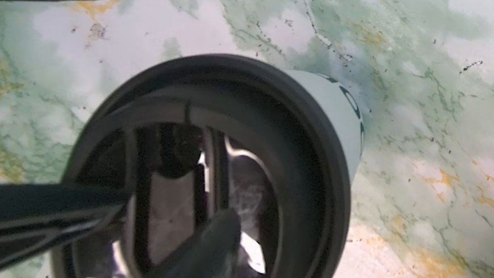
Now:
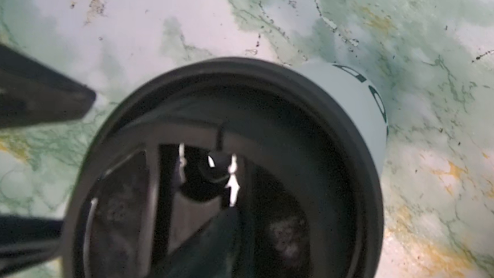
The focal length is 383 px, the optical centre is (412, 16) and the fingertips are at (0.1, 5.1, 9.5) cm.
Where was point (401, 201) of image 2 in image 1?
[395, 211]
